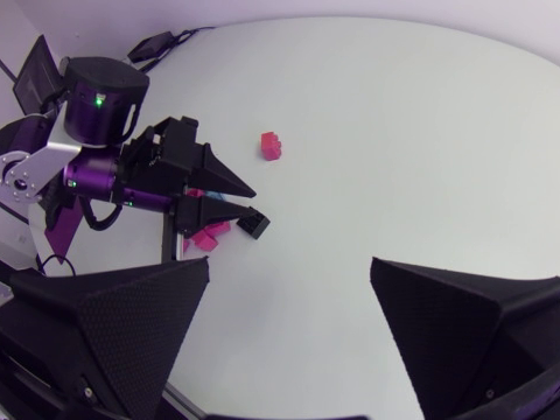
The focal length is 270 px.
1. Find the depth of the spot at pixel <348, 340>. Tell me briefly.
Somewhere near 10.4 in.
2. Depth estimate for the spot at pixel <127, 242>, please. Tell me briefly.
17.4 in.
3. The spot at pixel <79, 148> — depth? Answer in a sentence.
It's 6.2 in away.
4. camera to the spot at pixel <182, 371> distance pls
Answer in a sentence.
It's roughly 12.0 in from the lens.
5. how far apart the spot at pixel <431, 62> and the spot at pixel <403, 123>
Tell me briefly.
Just about 7.5 in.
